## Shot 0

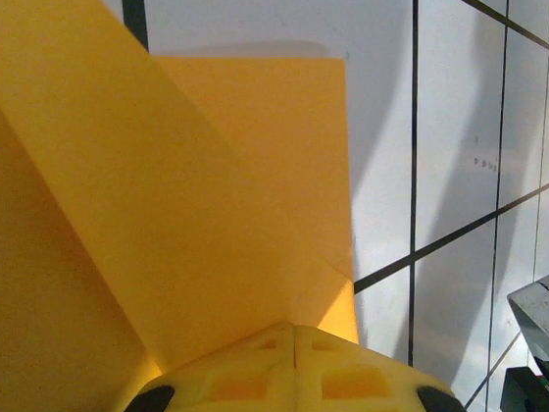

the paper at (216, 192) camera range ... 7cm
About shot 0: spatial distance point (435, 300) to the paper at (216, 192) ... 12cm
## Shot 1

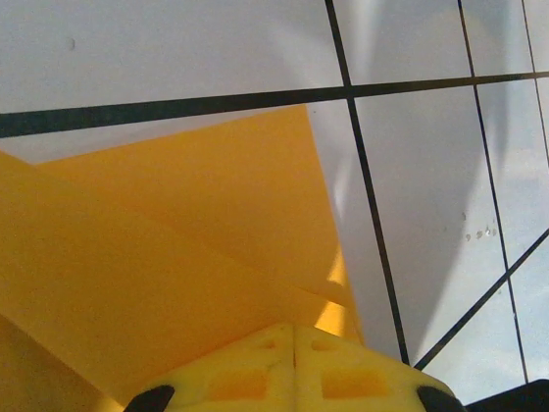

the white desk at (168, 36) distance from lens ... 9cm
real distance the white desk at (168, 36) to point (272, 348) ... 7cm
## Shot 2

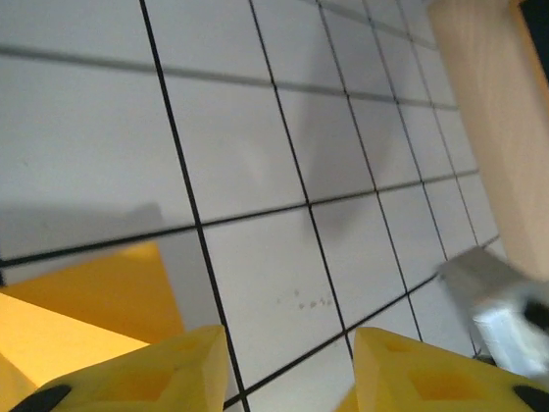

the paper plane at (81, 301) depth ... 18cm
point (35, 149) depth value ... 18cm
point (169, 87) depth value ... 24cm
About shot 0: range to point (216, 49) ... 8cm
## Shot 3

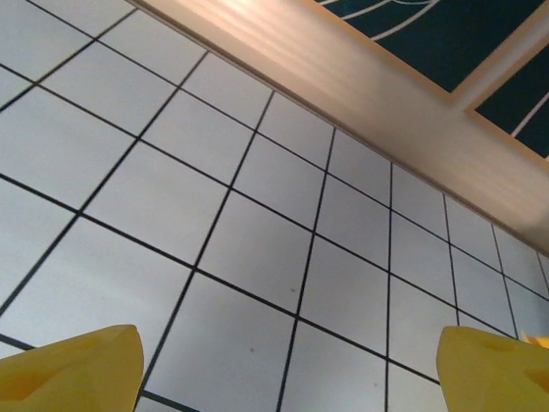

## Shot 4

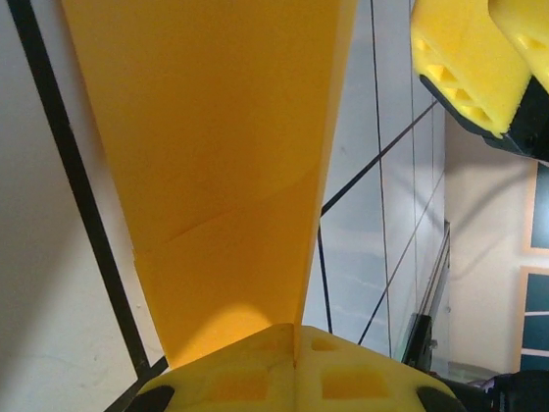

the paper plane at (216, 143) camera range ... 10cm
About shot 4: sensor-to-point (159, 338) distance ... 10cm
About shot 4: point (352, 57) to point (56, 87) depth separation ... 13cm
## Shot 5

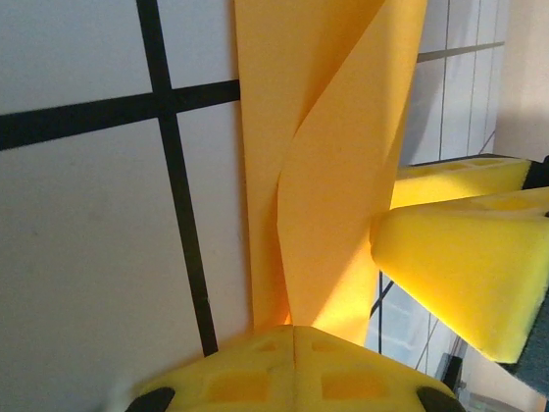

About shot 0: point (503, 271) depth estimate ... 23cm
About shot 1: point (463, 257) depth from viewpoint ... 17cm
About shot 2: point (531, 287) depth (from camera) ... 13cm
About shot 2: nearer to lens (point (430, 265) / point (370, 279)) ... point (370, 279)
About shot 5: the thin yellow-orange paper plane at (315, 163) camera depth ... 10cm
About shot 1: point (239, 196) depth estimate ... 9cm
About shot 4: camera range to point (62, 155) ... 7cm
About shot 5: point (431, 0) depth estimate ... 18cm
